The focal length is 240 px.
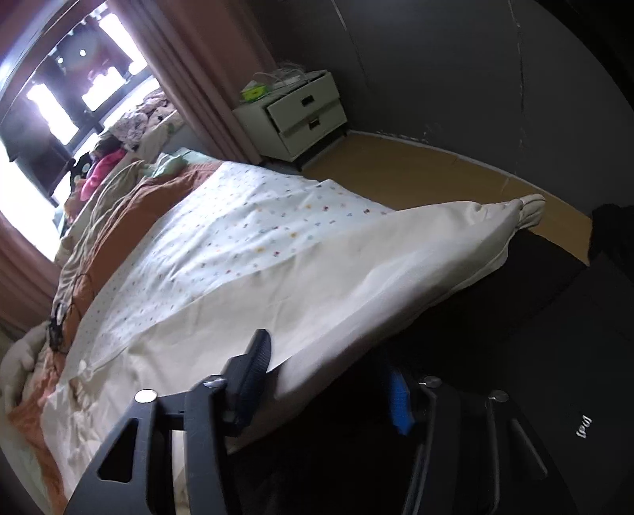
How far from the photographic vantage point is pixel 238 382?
0.08m

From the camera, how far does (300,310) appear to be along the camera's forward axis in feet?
0.76

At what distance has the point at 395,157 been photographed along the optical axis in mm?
1000

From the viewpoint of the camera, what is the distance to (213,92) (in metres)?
0.92

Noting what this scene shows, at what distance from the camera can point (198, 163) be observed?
25.79 inches

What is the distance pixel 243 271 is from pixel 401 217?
0.633 ft

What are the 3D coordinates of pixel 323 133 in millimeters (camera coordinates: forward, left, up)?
(1105, -17, 708)

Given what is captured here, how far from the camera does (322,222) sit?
11.35 inches

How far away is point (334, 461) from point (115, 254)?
25.09 inches

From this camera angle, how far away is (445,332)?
15.8 cm

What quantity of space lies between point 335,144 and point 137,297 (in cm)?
121.0

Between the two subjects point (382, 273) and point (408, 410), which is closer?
point (408, 410)

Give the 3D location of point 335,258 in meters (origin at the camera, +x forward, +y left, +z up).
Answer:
(0.247, -0.016, 0.014)

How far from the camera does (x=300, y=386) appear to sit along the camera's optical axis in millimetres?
91

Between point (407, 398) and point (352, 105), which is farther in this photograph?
point (352, 105)

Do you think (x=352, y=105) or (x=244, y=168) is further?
(x=352, y=105)

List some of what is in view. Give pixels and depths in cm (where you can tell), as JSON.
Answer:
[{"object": "beige garment", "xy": [357, 273], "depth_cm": 22.4}, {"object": "bunched cuff", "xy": [529, 206]}]

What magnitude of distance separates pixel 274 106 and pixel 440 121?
2.307ft
